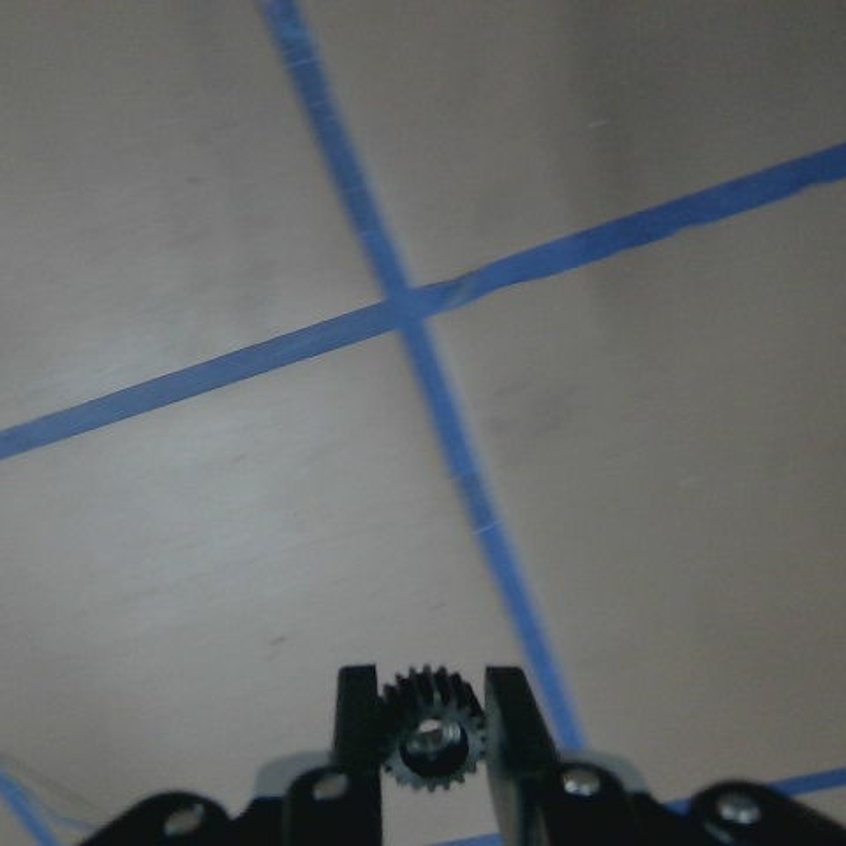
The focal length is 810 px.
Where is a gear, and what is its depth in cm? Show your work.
Pixel: (430, 709)
Edge pixels: (433, 670), (433, 790)
Apparent size = 790 - 670 = 120 px
True size: about 2.2 cm
Distance = focal length * true size / apparent size = 810 * 2.2 / 120 = 14.9 cm
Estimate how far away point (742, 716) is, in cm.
31.8
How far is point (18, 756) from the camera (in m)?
0.356
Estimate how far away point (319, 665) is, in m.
0.323
